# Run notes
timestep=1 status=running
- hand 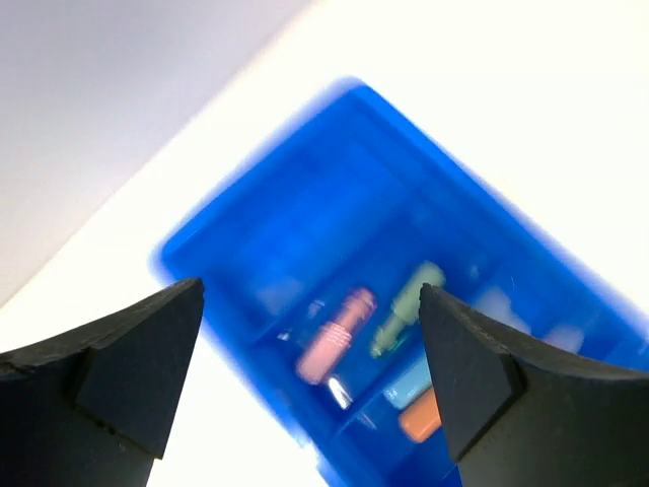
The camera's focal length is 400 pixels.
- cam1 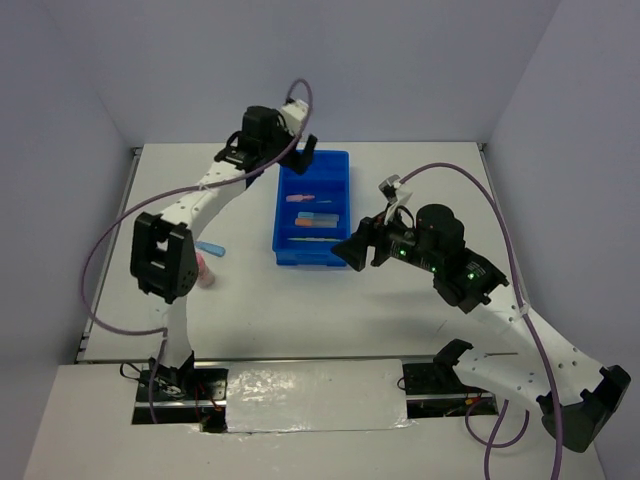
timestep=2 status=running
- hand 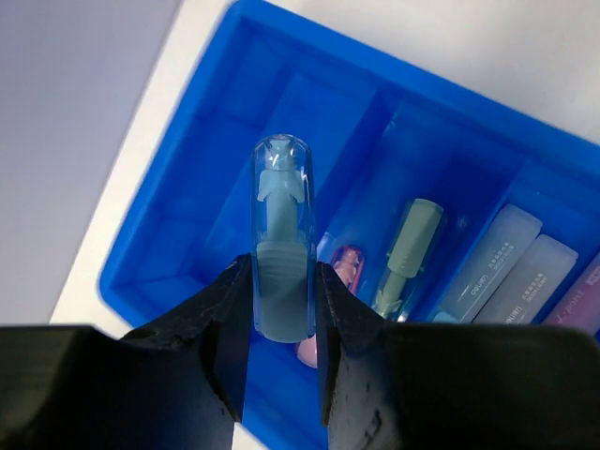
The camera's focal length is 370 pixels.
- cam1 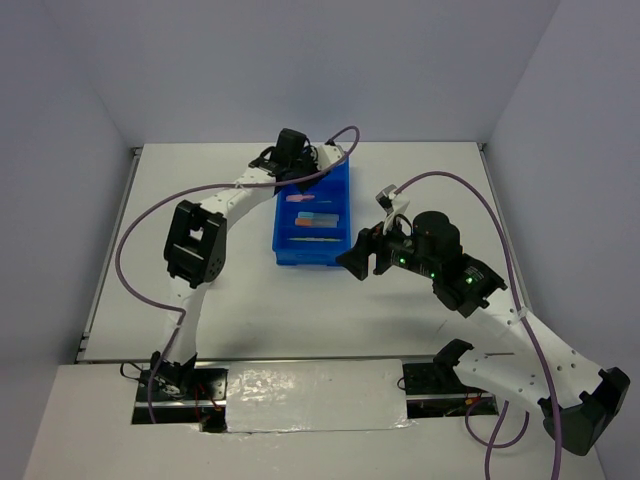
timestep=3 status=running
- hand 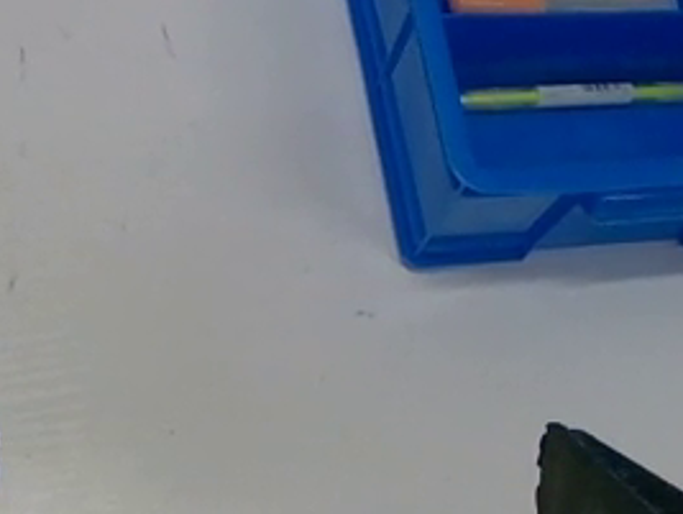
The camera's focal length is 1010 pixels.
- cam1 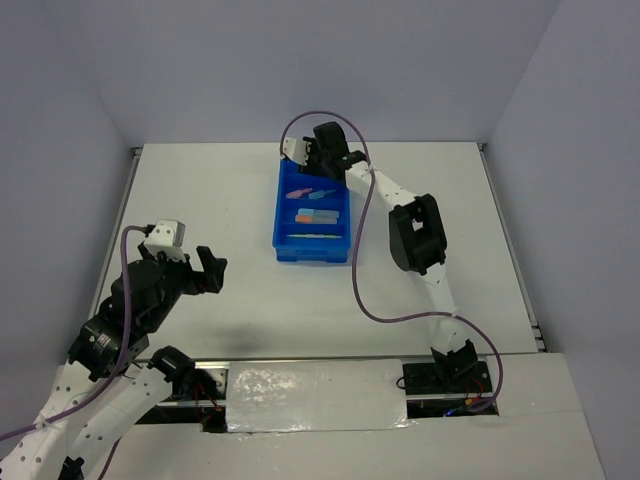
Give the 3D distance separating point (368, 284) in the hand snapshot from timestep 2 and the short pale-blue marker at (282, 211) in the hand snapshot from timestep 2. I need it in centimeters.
13.3 centimeters
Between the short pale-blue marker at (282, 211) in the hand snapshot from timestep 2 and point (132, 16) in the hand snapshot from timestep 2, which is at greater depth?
point (132, 16) in the hand snapshot from timestep 2
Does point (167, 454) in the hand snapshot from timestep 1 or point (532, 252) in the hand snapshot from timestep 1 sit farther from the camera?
point (167, 454) in the hand snapshot from timestep 1
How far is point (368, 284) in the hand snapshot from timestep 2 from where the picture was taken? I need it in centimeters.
24.9 centimeters
